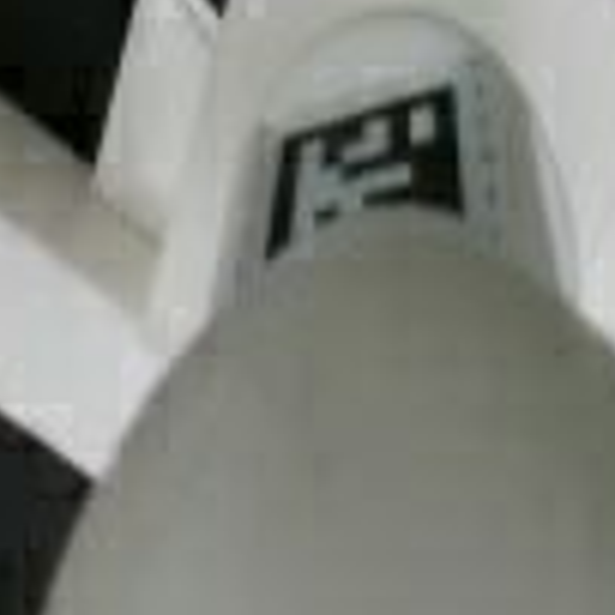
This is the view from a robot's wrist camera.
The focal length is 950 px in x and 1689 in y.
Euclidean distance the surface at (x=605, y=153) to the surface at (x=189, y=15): 0.080 m
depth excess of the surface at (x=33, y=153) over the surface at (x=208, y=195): 0.054 m
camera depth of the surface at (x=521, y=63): 0.131 m
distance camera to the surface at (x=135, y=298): 0.178 m
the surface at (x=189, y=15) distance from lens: 0.178 m
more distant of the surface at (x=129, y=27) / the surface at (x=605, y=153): the surface at (x=129, y=27)
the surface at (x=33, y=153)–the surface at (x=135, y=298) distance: 0.029 m
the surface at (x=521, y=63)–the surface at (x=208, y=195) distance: 0.045 m
